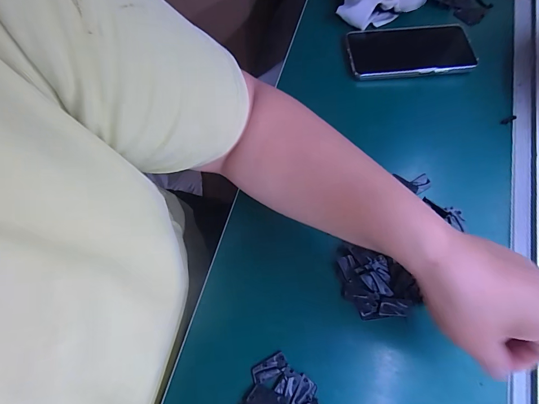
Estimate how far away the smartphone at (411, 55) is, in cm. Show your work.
Edge pixels: (348, 56), (472, 47)
True span across the line of sight ≈ 16.6 cm
Span in the image = sqrt((472 - 348)^2 + (56 - 47)^2) = 124 px
Focal length ≈ 330 px
Distance = focal length * true span / span in the image = 330 * 16.6 / 124 = 44.2 cm
